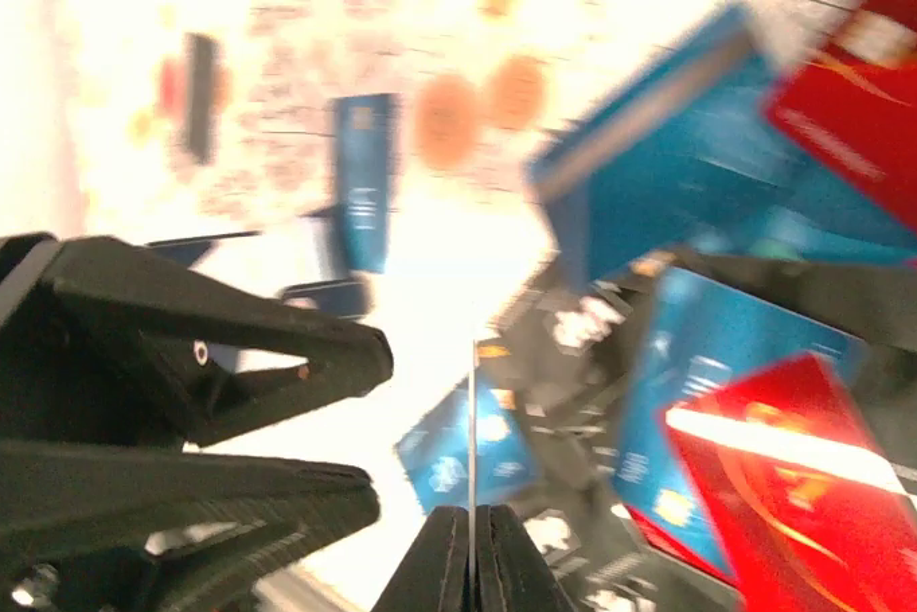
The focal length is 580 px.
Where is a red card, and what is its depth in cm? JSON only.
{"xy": [836, 564], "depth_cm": 15.3}
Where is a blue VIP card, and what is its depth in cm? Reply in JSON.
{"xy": [721, 332], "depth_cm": 16.7}
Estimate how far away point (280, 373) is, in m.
0.15
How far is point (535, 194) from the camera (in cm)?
21.5
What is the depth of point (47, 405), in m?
0.13
